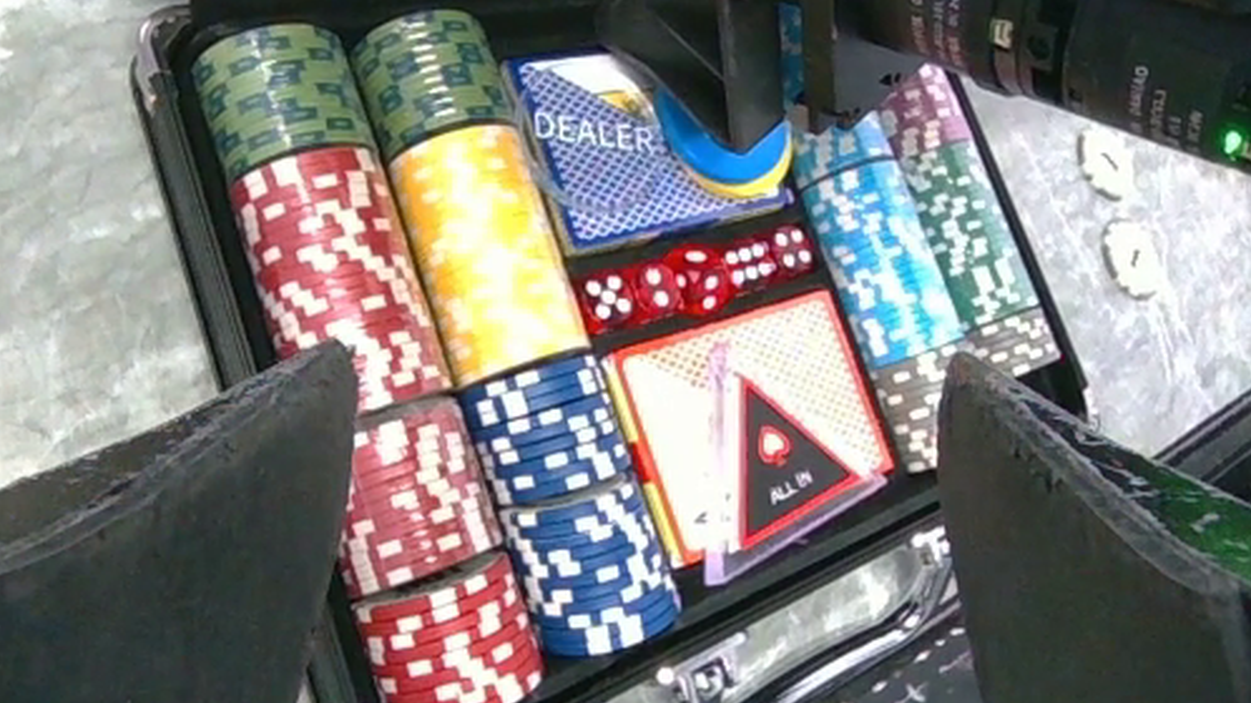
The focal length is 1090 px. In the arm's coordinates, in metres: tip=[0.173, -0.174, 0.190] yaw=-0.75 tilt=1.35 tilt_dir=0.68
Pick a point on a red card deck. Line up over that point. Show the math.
Red card deck: pixel (666, 387)
Spot straight below the gripper: (306, 538)
Gap right in the picture ~ 0.092 m
Gap up in the picture ~ 0.049 m
Picture right, in the arm's axes = (cos(yaw), sin(yaw)) = (cos(-0.75), sin(-0.75)) = (0.732, -0.682)
Picture up, in the arm's axes = (-sin(yaw), cos(yaw)) = (0.682, 0.732)
Move = gap right * picture right + gap up * picture up = 0.092 * (0.732, -0.682) + 0.049 * (0.682, 0.732) = (0.101, -0.027) m
Target = tip + move = (0.173, -0.174) + (0.101, -0.027) = (0.274, -0.201) m
Distance to move = sqrt(0.101**2 + (-0.027)**2) = 0.105 m
Already lined up (within 0.02 m)? 0.105 >= 0.02, so no
